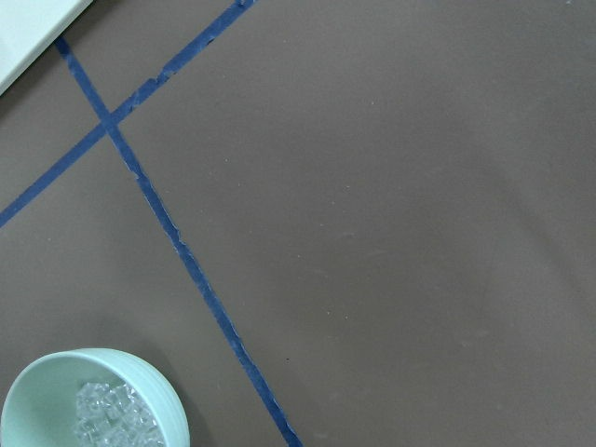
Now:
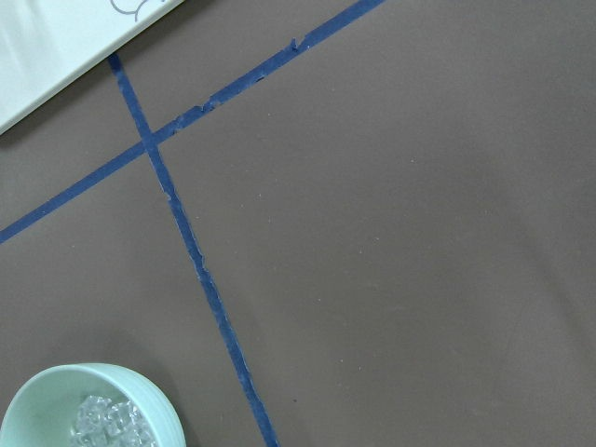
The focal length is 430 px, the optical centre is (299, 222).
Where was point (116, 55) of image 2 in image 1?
[63, 38]
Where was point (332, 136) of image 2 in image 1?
[290, 89]
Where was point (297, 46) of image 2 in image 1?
[243, 1]
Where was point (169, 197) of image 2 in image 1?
[137, 176]
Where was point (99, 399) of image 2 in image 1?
[96, 386]
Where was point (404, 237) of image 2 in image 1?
[374, 181]
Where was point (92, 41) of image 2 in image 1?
[37, 27]
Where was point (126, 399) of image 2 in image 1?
[122, 382]
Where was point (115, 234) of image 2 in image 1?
[88, 220]
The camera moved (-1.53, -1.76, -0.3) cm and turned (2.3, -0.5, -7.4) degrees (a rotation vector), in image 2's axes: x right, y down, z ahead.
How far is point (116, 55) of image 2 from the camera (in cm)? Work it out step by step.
Match in image 1: (63, 38)
Lens distortion: small
Corrected for the turn = (63, 38) rotated by (-2.3, 0.5, 7.4) degrees = (96, 31)
Disparity in y = 31 − 55 = -24 px
Pixels from centre = 31 − 222 = -191 px
Depth = (focal length × move down − pixels from centre × move ahead) / disparity = (430 × (-1.76) − (-191) × (-0.3)) / (-24) = (-756.8 − 57.3) / (-24) = -814.1 / (-24) = 33.9 cm
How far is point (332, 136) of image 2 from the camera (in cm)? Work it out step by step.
Match in image 1: (290, 89)
Lens distortion: small
Corrected for the turn = (290, 89) rotated by (-2.3, 0.5, 7.4) degrees = (310, 108)
Disparity in y = 108 − 136 = -28 px
Pixels from centre = 108 − 222 = -114 px
Depth = (focal length × move down − pixels from centre × move ahead) / disparity = (430 × (-1.76) − (-114) × (-0.3)) / (-28) = (-756.8 − 34.2) / (-28) = -791 / (-28) = 28.2 cm
